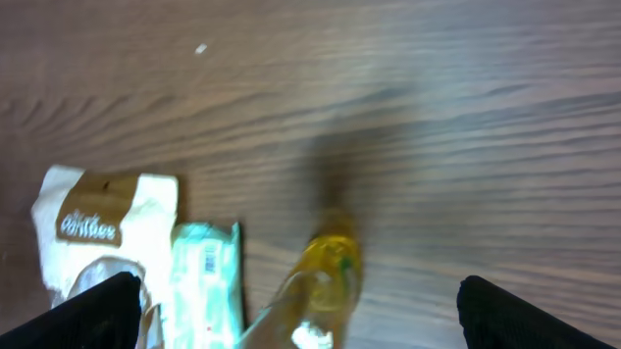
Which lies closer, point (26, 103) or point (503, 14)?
point (503, 14)

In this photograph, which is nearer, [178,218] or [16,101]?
[178,218]

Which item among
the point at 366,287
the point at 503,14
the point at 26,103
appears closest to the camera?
the point at 503,14

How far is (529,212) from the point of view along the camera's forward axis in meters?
0.208

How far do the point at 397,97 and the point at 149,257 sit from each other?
22.7 cm

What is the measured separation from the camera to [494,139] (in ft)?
0.680

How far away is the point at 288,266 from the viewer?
256 mm

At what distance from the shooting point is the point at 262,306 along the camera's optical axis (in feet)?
0.875

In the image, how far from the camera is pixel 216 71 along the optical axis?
0.248m

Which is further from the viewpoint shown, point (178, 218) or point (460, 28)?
point (178, 218)

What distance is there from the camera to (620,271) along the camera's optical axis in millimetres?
200

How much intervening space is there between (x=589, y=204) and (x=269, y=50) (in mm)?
237

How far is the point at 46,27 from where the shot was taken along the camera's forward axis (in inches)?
11.11

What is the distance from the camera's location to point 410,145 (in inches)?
8.69

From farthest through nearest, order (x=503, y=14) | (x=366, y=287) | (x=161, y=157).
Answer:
(x=161, y=157)
(x=366, y=287)
(x=503, y=14)

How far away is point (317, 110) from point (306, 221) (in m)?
0.085

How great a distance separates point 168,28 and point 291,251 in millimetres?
205

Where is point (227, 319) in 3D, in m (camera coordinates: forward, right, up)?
(0.249, -0.066, -0.114)

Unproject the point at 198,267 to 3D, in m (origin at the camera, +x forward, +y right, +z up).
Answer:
(0.248, -0.088, -0.073)

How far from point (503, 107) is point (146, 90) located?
27.1 cm

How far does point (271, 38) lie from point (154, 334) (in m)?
0.262

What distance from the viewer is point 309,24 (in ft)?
0.742

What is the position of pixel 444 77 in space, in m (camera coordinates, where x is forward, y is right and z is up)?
(0.210, 0.089, 0.064)
